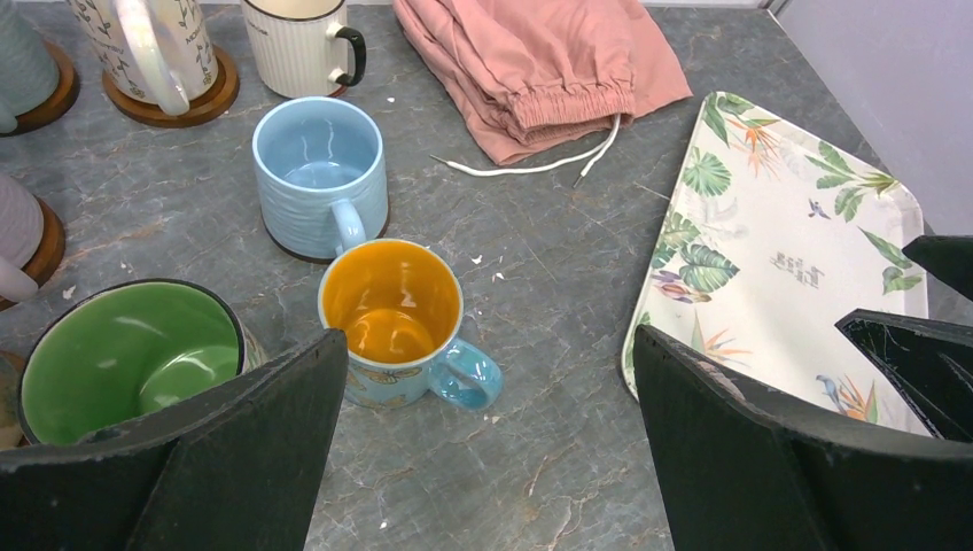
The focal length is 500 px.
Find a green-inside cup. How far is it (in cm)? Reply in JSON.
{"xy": [143, 344], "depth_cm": 30.7}
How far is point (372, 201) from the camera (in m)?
0.378
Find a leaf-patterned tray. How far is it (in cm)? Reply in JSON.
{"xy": [792, 223], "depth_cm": 56.1}
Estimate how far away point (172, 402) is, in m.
0.340
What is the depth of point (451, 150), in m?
0.504
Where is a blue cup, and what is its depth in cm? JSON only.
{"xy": [319, 152], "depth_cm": 40.2}
